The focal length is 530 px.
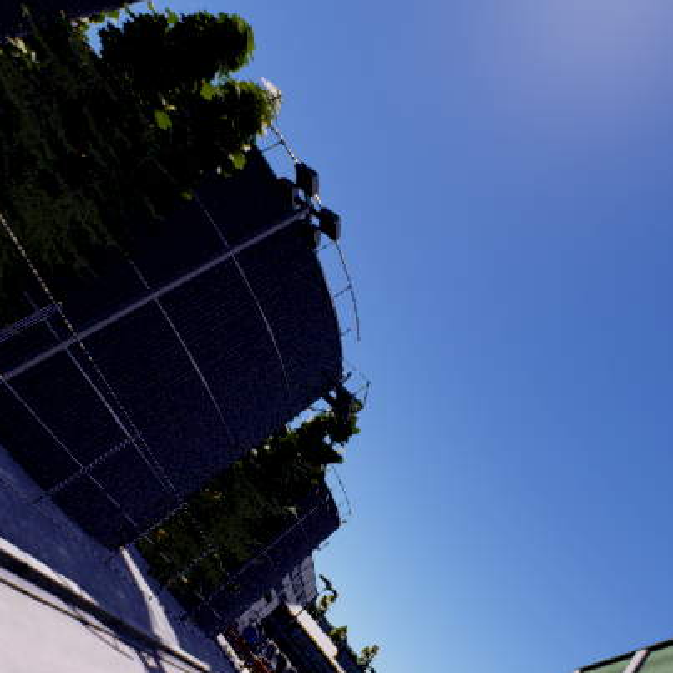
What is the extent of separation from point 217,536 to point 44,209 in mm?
21751

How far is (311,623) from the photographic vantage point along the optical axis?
250 feet

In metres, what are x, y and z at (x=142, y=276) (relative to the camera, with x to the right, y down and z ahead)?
(-6.31, -1.88, 18.00)

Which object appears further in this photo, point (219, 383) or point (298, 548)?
point (298, 548)

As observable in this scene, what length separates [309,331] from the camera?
22.0 m

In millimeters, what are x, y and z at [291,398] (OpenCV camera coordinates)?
(-1957, 2831, 23604)

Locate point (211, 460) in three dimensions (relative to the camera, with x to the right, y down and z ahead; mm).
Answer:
(-5141, 5198, 22040)

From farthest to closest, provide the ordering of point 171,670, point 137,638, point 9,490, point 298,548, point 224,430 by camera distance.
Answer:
point 298,548, point 224,430, point 171,670, point 137,638, point 9,490

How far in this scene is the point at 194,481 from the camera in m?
22.4

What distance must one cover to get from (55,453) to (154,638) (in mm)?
6461

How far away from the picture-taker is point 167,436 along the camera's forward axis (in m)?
19.4

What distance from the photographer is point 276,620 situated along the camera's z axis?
6975 cm

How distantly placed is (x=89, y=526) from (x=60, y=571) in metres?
6.55

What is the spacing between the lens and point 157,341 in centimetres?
1828

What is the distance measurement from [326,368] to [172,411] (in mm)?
7144

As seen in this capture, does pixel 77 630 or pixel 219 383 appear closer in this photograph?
pixel 77 630

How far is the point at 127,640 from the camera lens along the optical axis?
43.8ft

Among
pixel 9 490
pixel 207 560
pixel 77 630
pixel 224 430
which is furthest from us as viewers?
pixel 207 560

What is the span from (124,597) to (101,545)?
126 inches

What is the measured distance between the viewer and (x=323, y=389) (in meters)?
23.3

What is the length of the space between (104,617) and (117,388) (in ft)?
24.1

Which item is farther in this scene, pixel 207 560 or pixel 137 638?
pixel 207 560

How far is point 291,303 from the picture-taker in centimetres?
2100
